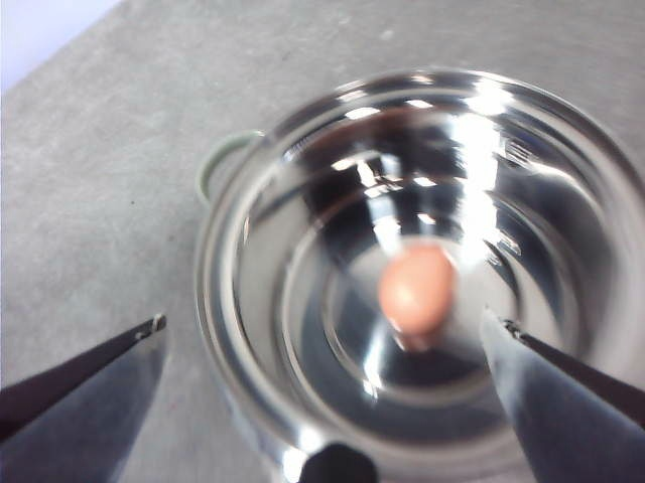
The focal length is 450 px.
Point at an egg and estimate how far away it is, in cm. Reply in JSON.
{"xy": [416, 288], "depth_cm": 27.1}
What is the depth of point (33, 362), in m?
0.401
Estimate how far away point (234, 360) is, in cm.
22.4
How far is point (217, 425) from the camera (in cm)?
34.3
